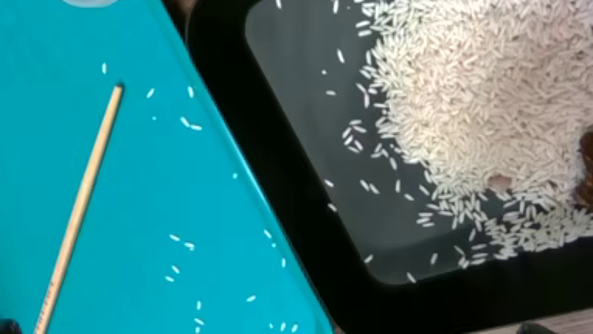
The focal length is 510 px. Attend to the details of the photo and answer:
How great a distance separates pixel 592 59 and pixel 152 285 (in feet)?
0.905

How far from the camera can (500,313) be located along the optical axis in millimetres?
248

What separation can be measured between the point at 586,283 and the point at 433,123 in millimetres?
99

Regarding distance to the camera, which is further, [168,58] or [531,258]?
[168,58]

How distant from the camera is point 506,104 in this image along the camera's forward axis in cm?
22.4

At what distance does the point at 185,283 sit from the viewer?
1.054 ft

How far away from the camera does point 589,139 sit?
0.708 feet

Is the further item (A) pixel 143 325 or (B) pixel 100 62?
(A) pixel 143 325

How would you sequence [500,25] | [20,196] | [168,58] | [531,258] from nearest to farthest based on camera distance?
[500,25], [531,258], [168,58], [20,196]

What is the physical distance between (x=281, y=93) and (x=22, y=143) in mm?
193

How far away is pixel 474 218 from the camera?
0.248 metres

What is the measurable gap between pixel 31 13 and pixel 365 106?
208mm

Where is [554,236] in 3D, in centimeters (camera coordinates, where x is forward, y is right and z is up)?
(23.8, 11.8, -3.2)

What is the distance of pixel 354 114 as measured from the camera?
24.9 cm

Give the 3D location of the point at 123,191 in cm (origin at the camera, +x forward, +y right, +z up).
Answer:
(31.3, -11.0, -1.6)

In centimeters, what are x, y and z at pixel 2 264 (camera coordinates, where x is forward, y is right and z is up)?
(37.9, -23.1, -7.7)

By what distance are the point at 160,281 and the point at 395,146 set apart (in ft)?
0.593

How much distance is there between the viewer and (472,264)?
25.6cm

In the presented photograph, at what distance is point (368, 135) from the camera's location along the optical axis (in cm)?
25.1

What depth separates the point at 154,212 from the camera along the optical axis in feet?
1.017

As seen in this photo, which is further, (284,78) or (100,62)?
(100,62)

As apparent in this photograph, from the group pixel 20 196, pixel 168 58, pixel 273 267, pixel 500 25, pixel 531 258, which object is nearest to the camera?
pixel 500 25

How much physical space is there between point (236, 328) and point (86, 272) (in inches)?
4.66
